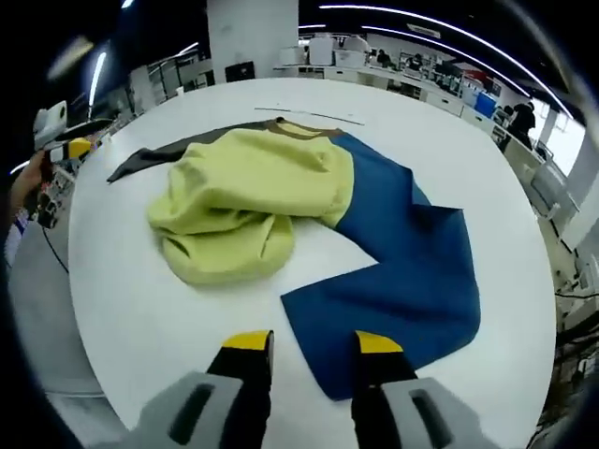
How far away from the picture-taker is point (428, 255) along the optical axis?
15.3cm

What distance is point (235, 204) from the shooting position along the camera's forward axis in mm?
141

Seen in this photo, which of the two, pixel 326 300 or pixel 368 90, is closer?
pixel 326 300

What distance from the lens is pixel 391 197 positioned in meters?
0.194

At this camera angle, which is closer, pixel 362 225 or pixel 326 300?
pixel 326 300

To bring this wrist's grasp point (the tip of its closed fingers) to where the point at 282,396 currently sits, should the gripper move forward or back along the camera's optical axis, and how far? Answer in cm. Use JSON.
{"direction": "back", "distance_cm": 3.1}

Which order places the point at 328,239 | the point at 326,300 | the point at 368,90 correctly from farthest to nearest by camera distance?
the point at 368,90
the point at 328,239
the point at 326,300

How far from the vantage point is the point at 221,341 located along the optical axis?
0.116m

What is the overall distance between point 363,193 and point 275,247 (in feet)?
0.357

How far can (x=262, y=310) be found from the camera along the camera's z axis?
0.132 meters

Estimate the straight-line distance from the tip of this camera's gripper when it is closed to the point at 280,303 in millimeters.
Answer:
34

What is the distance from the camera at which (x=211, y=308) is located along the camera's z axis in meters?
0.130

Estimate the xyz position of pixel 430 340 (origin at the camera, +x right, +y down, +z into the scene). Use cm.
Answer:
(9.1, 7.4, 11.3)

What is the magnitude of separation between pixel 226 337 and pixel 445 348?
16.3 centimetres

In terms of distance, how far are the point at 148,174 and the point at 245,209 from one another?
28.2cm

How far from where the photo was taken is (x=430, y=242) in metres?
0.158

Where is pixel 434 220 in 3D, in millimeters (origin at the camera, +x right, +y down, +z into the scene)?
(121, -20, 162)

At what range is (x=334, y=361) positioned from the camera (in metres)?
0.108

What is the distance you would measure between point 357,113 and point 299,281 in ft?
1.358

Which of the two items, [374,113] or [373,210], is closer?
[373,210]

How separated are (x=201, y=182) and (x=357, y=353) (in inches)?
6.40

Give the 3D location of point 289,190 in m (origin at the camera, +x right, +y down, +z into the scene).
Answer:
(-0.016, -0.042, 0.161)

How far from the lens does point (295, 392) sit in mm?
98

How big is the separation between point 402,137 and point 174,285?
41.5 cm

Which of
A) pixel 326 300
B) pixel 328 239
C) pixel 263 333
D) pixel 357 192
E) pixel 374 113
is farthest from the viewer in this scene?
pixel 374 113

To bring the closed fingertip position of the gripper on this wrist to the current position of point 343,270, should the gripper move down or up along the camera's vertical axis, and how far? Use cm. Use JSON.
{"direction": "up", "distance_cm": 3.2}

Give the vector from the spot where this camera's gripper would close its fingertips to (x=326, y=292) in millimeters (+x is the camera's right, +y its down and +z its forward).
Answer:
(1, -19, 9)
